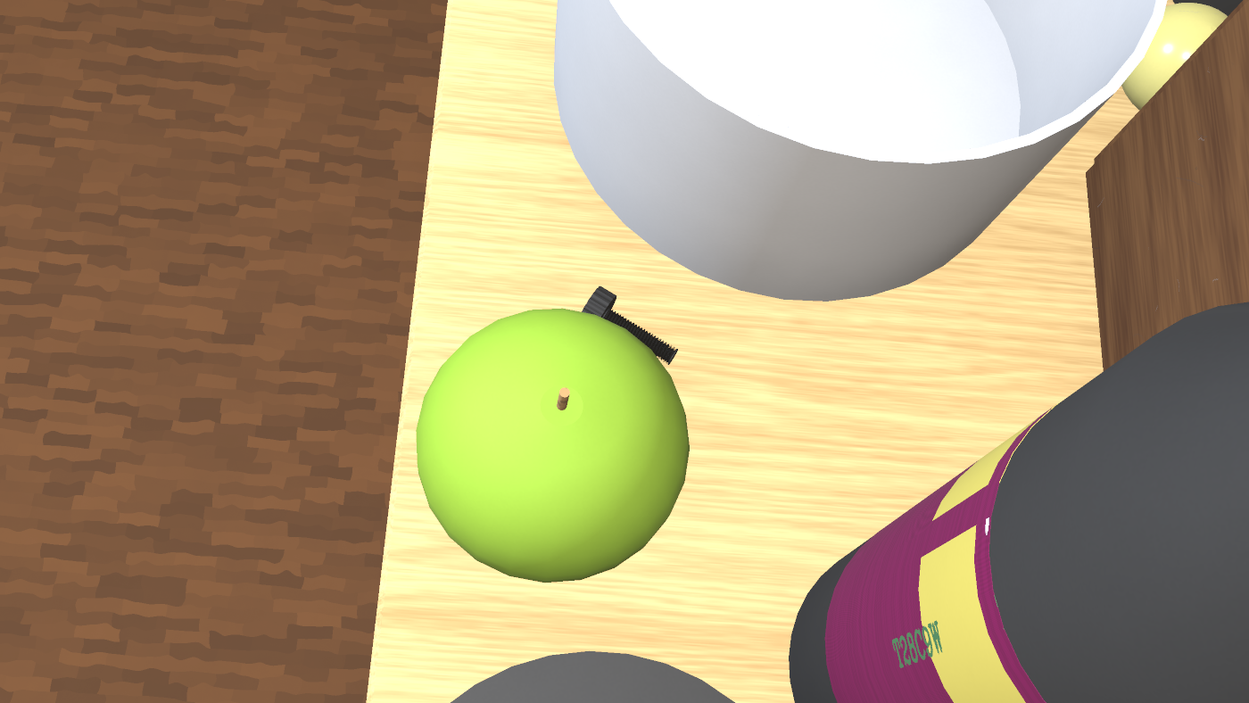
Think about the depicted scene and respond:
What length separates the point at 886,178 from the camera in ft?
1.054

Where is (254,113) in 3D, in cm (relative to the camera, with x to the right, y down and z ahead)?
(-33.9, -21.8, 114.7)

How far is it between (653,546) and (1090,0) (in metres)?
0.215

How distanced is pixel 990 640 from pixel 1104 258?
225 millimetres

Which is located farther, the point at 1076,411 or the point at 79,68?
the point at 79,68

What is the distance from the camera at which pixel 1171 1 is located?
462 mm

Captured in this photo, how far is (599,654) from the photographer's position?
30.8cm

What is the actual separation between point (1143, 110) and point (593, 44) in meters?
0.184

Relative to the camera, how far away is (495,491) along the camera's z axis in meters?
0.307

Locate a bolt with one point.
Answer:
[604, 308]

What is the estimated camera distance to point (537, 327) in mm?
322

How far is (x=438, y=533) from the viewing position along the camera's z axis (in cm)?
36.2

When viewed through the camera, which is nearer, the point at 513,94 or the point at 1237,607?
the point at 1237,607

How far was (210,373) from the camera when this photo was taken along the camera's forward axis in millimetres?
1056

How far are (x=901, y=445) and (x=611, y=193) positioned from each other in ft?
0.394

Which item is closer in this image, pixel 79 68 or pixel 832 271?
pixel 832 271

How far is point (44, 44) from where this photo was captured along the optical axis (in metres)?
1.147

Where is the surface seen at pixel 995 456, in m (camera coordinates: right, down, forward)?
(0.072, 0.020, 0.244)
